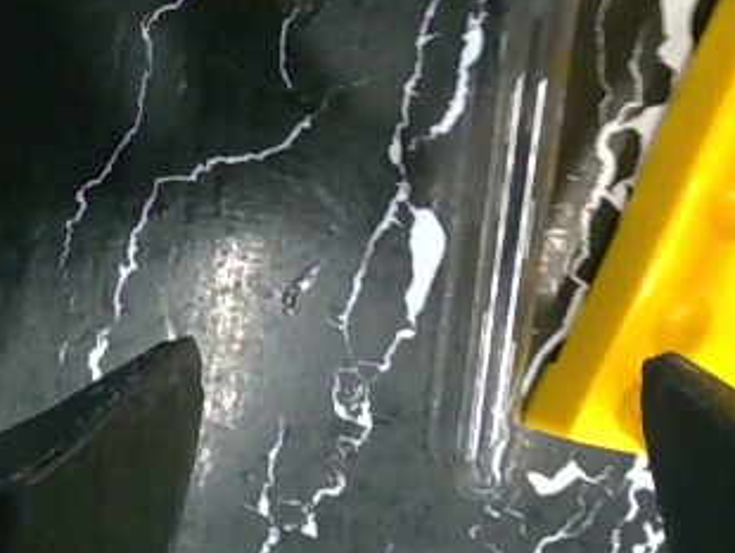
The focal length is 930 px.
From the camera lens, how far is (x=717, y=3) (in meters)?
0.207

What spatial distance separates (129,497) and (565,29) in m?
0.136

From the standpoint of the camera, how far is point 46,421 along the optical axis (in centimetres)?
10.8

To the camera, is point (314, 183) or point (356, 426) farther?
point (356, 426)

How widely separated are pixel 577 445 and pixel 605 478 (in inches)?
0.64

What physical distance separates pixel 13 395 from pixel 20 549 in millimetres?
112

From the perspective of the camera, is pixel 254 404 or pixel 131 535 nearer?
pixel 131 535

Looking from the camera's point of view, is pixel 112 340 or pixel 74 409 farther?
pixel 112 340

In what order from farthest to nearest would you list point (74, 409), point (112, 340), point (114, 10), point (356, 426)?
1. point (356, 426)
2. point (112, 340)
3. point (114, 10)
4. point (74, 409)

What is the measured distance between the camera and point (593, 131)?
20.9cm

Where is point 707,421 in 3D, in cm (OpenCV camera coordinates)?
(4.3, 1.8, 11.5)

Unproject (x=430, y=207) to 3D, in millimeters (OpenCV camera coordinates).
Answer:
(14, -15, 203)

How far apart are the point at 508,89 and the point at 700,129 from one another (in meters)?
0.046

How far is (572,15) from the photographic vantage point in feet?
0.646

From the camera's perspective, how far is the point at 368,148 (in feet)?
0.636

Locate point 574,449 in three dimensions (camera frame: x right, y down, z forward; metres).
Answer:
(0.055, 0.046, 0.243)

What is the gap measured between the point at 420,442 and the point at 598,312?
0.053 metres

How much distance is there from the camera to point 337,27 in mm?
182

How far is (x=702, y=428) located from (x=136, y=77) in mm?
118

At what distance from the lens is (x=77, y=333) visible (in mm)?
189

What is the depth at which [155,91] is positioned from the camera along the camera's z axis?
0.579ft

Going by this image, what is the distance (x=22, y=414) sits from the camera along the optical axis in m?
0.192

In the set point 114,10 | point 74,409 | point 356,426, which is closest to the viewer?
point 74,409
